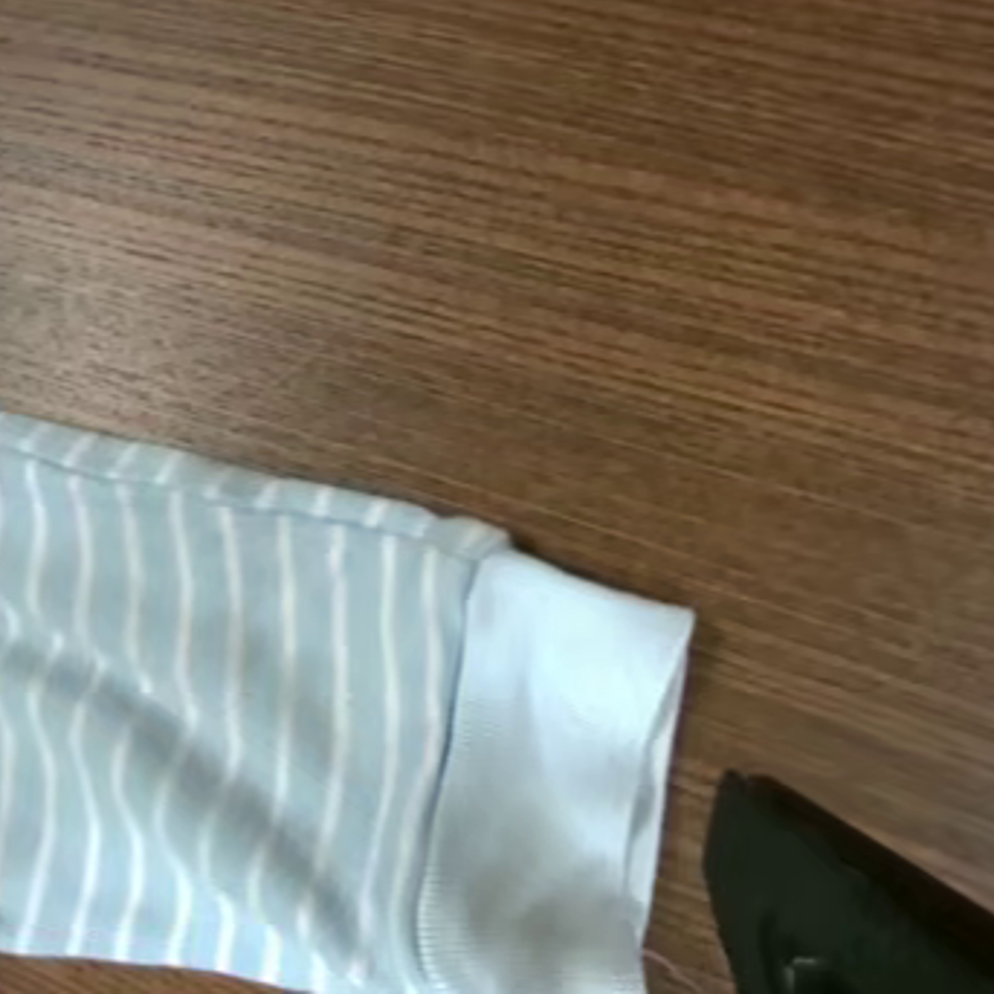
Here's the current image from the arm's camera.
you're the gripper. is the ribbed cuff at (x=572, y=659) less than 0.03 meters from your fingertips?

no

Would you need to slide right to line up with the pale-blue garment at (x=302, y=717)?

no

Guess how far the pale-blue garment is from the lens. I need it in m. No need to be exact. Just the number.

0.17

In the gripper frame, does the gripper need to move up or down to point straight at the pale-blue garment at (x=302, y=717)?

down

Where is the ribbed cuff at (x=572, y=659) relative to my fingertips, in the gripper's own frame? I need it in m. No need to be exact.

right by 0.03, down by 0.02 and forward by 0.06

